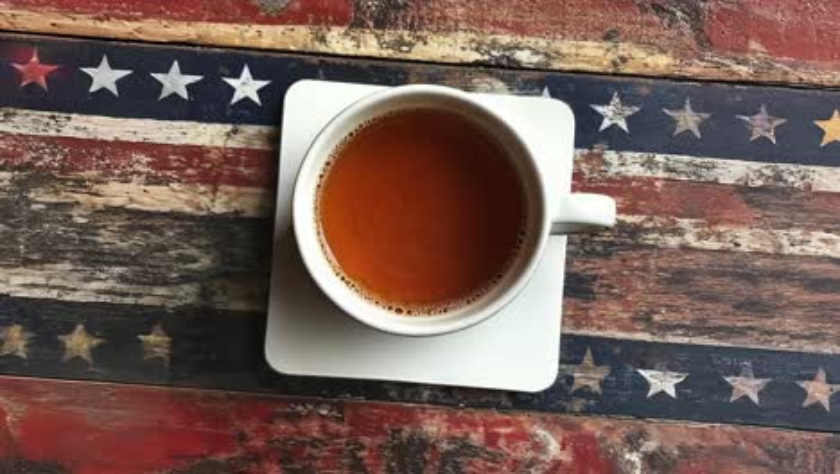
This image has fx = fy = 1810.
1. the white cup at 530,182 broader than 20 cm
No
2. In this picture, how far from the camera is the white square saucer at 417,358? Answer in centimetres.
66.9
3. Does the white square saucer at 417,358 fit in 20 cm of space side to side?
Yes
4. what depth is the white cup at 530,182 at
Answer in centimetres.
64.1
